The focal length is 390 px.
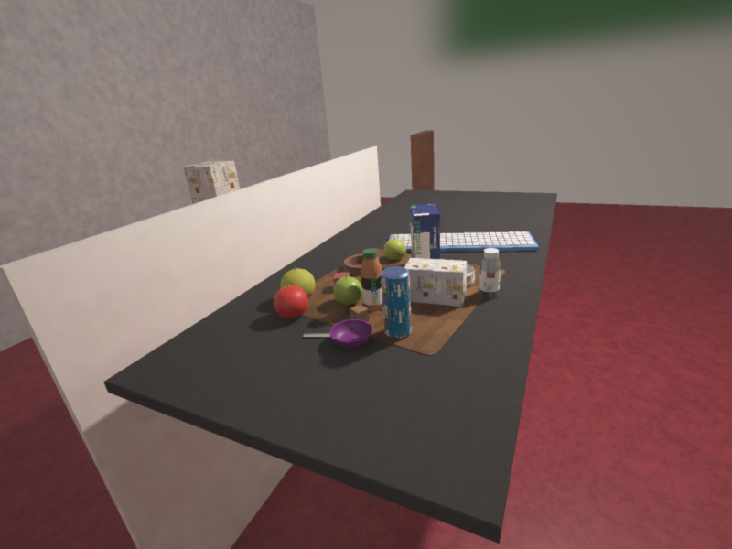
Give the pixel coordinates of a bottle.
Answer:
(489, 274)

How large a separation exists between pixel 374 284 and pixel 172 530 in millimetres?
911

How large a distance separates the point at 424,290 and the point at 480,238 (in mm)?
416

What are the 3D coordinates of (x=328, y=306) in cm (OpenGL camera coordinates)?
(-8.5, -7.5, -90.3)

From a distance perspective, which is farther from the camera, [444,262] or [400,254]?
[400,254]

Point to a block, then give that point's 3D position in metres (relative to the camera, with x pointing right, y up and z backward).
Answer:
[359, 313], at (-0.014, -0.081, -0.814)

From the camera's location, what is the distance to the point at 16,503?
5.017 ft

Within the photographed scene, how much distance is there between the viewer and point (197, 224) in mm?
1043

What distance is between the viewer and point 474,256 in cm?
111.5

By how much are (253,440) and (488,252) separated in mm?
588

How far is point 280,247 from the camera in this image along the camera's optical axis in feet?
4.493

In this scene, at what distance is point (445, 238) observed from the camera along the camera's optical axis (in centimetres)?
121.8

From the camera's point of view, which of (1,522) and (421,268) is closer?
(421,268)

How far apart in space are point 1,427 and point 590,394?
2.836 meters

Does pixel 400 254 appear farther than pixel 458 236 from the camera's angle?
No

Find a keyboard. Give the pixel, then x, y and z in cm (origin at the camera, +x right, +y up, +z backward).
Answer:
[479, 242], at (33.7, 9.7, -117.3)

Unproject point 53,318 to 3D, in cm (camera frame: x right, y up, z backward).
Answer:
(-60.7, -8.6, -76.4)

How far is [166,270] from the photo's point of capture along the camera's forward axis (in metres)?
0.974

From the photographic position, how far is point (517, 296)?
2.905 feet

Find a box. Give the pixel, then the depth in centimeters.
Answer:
(437, 281), 85.1 centimeters

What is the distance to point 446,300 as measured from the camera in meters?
0.863
